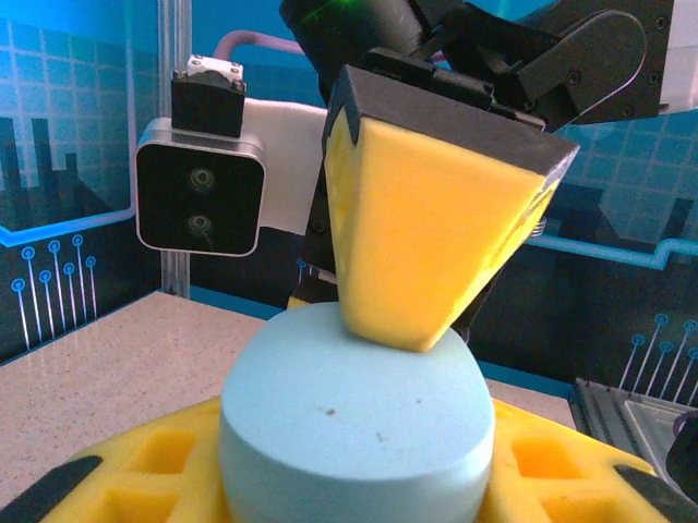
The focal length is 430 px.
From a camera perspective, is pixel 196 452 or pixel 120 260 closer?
pixel 196 452

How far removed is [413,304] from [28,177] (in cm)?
63.5

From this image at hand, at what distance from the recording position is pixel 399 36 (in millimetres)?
185

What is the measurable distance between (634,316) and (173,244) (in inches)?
26.10

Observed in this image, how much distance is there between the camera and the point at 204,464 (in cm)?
5.9

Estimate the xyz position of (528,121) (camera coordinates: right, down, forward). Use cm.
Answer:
(5.3, -4.1, 12.5)

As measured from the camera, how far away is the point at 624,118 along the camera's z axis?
196 millimetres

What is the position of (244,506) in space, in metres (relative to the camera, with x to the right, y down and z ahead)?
(-0.013, 0.029, 0.051)

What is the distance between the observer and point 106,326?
640 millimetres

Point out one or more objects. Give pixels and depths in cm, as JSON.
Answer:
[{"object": "case", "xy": [349, 414], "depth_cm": 5.1}]

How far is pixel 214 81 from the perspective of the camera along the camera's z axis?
5.53 inches

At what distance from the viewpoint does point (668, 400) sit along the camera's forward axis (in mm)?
621

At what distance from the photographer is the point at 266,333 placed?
7.1cm

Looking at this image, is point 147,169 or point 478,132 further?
point 147,169

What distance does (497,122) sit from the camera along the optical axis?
90 millimetres

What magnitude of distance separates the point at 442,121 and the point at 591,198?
1.977 ft

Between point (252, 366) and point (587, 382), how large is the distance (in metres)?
0.720

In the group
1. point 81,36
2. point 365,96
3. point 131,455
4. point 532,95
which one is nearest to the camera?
point 131,455
